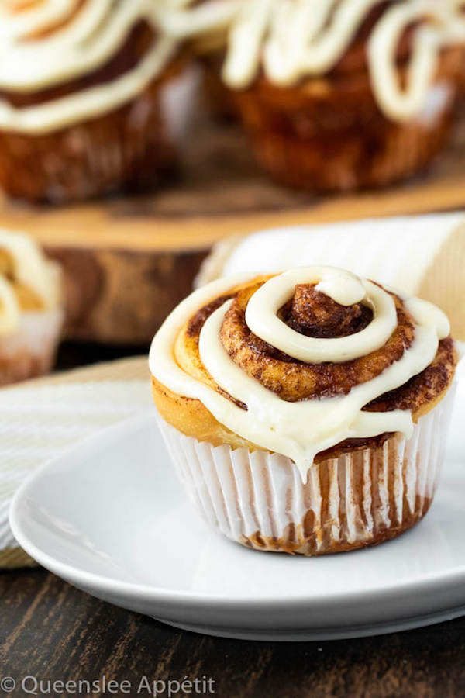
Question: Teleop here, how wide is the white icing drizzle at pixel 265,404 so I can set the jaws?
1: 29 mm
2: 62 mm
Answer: 2

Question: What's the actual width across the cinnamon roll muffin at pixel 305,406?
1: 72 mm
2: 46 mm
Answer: 1

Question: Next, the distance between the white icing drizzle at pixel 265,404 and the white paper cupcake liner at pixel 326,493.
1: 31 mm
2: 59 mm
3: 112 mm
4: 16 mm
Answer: 1

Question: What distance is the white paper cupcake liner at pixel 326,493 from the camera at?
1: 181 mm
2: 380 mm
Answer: 2

